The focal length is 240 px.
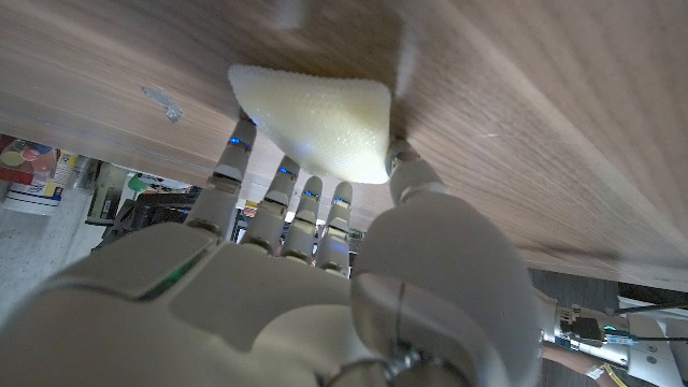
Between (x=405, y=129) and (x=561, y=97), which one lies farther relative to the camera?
(x=405, y=129)

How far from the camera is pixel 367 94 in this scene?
0.090 meters

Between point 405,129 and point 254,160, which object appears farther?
point 254,160

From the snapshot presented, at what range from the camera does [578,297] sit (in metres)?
1.499

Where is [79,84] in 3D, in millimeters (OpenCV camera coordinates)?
(-185, -75, 169)

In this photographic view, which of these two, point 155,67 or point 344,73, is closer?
point 344,73

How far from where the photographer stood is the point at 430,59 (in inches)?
3.41

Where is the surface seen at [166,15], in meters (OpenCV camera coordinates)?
(-0.068, -0.067, 0.093)

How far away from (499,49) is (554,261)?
61.7 centimetres

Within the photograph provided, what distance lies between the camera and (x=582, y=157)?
12.4 centimetres

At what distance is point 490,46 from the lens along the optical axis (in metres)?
0.077

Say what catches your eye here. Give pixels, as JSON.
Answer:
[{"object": "sponge", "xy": [321, 122]}]

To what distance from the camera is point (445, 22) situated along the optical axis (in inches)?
2.86

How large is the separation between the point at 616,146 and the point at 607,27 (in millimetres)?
75

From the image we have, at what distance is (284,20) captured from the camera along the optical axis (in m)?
0.085

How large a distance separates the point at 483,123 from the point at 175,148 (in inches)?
12.34

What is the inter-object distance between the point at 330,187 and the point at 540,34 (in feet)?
0.803

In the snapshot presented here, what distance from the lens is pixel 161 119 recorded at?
0.200m
